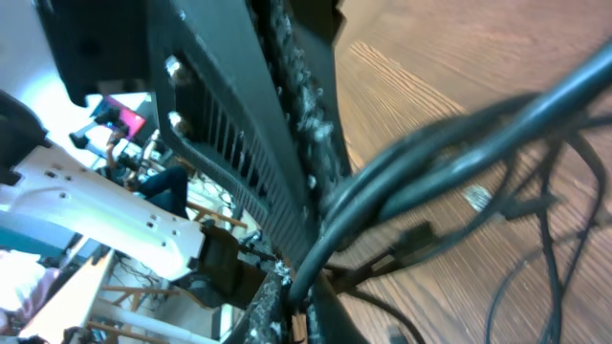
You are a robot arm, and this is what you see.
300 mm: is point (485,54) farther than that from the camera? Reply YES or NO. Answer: YES
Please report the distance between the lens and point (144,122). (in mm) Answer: roughly 2568 mm
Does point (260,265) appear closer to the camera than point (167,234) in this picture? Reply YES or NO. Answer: NO
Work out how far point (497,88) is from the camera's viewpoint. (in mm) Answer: roughly 408 mm
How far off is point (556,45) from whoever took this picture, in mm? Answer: roughly 382 mm
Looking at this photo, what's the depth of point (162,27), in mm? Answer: roughly 82 mm
